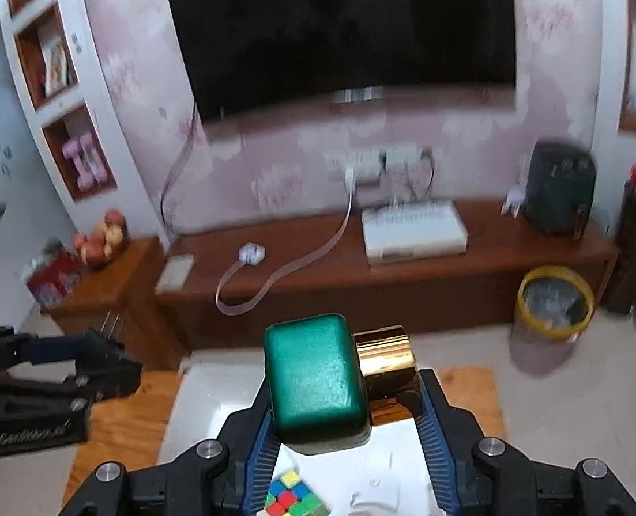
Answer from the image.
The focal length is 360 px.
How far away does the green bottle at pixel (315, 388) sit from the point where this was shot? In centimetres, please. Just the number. 8.8
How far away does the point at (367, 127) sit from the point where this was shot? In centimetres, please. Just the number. 114.1
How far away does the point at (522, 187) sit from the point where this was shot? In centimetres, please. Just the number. 120.6
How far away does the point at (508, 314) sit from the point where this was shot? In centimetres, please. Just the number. 112.4
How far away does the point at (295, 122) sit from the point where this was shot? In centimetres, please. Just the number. 114.9
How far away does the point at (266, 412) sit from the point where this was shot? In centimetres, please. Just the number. 9.2
